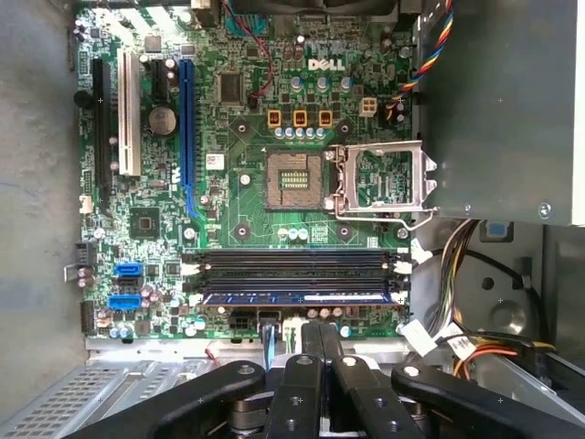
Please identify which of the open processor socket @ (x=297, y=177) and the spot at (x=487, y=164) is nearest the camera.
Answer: The spot at (x=487, y=164)
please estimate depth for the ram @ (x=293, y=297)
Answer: ~25.3 centimetres
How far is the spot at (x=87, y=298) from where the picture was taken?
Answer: ~26.9 centimetres
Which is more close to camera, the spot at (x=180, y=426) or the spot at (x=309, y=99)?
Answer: The spot at (x=180, y=426)
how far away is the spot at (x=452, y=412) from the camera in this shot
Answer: ~9.5 centimetres
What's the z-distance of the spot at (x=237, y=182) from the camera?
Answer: ~26.7 centimetres
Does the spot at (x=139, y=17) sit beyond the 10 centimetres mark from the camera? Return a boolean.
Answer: True
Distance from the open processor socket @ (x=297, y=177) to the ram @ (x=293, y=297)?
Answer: ~8.6 centimetres
